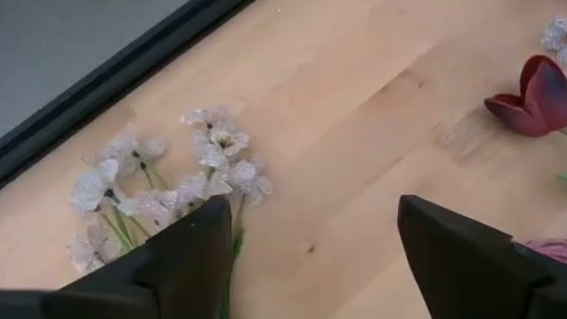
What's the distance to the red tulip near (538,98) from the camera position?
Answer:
Its depth is about 22.5 centimetres.
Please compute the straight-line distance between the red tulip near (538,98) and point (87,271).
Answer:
It's about 30.9 centimetres.
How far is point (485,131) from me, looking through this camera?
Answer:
Maybe 25.0 centimetres.
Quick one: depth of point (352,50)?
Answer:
26.3 centimetres.
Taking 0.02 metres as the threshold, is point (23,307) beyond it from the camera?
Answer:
Yes
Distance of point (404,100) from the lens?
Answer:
I'd say 25.6 centimetres.
